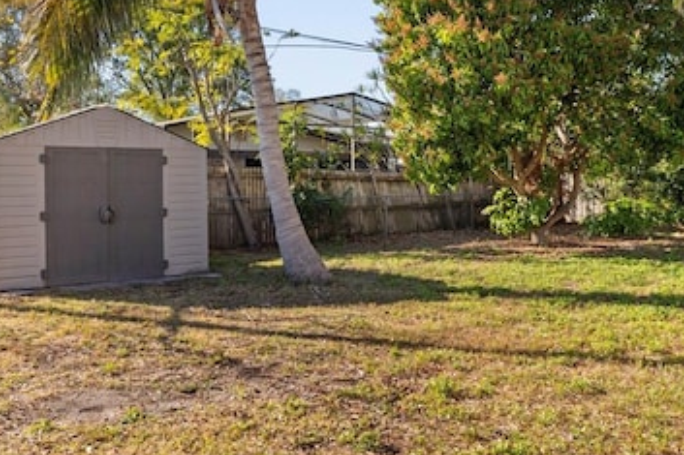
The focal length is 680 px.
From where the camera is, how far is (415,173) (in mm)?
10046

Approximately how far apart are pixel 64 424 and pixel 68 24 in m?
5.45

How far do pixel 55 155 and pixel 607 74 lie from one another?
687 centimetres

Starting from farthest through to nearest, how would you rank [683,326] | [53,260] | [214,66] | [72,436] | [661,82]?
[214,66], [661,82], [53,260], [683,326], [72,436]

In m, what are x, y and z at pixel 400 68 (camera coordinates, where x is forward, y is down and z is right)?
(9.63, -2.28, 0.83)

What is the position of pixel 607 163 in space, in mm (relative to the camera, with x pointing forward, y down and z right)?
(9329, -893, 3681)

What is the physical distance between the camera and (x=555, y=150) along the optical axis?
10.2 meters

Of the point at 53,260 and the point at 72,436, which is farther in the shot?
the point at 53,260

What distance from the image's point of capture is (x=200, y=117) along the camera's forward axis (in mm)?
12071

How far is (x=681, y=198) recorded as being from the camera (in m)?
13.7

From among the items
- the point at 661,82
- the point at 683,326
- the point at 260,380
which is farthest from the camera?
the point at 661,82

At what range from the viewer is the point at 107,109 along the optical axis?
7.84 meters

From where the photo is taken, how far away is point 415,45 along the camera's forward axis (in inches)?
362

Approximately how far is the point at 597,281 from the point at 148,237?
516 cm

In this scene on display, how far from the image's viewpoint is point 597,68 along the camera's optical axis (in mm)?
8819

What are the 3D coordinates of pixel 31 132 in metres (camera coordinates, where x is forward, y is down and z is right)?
(7.37, -1.03, -3.32)

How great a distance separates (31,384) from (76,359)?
56 centimetres

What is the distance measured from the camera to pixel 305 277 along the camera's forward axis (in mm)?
7479

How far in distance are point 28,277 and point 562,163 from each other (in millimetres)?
7297

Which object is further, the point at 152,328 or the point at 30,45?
the point at 30,45

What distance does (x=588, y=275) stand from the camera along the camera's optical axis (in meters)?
7.84

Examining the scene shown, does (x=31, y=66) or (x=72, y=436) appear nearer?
(x=72, y=436)

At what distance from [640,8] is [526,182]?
2.84 meters
